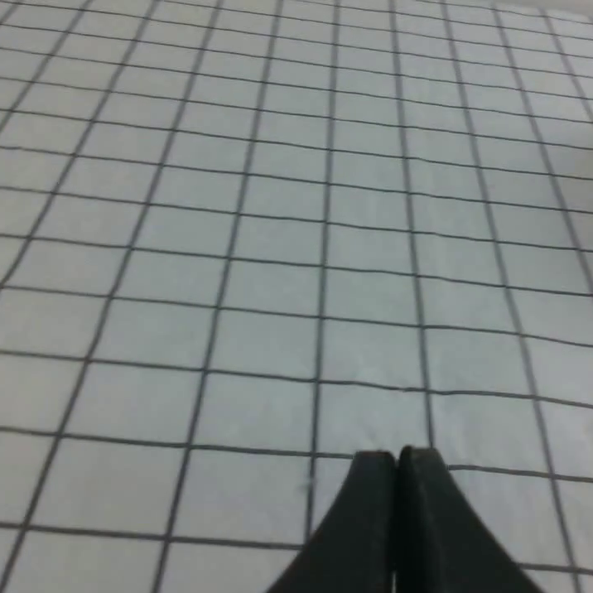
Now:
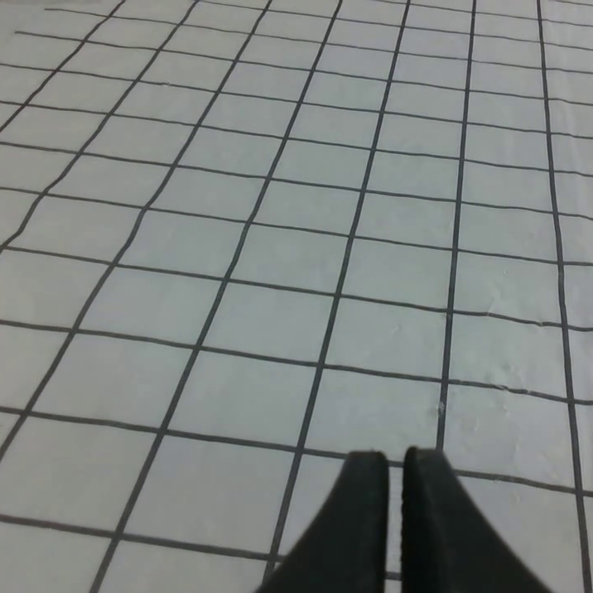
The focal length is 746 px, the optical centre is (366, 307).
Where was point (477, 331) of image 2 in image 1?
[344, 401]
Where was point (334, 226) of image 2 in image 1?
[199, 297]
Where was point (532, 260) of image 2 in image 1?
[394, 325]
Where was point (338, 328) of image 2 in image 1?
[206, 405]
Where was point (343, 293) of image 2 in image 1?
[211, 368]
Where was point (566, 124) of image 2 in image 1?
[424, 184]
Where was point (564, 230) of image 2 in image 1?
[424, 293]
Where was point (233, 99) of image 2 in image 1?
[92, 163]
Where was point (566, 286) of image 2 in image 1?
[427, 351]
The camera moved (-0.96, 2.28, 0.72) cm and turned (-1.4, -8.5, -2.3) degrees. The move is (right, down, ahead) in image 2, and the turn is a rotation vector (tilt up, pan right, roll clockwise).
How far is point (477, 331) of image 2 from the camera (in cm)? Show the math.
Same point in image 1: (344, 401)
Lens distortion: small
With the camera's turn undone = (344, 401) rotated by (1.4, 8.5, 2.3) degrees = (452, 384)
Shift in y = 384 - 331 = 53 px
Pixels from centre = 384 - 307 = 77 px
Depth = (focal length * move down - pixels from centre * move ahead) / shift = (746 * 2.28 - 77 * 0.72) / 53 = (1700.88 - 55.44) / 53 = 1645.44 / 53 = 31.0 cm
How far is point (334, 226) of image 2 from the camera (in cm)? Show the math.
Same point in image 1: (199, 297)
Lens distortion: small
With the camera's turn undone = (199, 297) rotated by (1.4, 8.5, 2.3) degrees = (313, 275)
Shift in y = 275 - 226 = 49 px
Pixels from centre = 275 - 307 = -32 px
Depth = (focal length * move down - pixels from centre * move ahead) / shift = (746 * 2.28 - (-32) * 0.72) / 49 = (1700.88 - (-23.04)) / 49 = 1723.92 / 49 = 35.2 cm
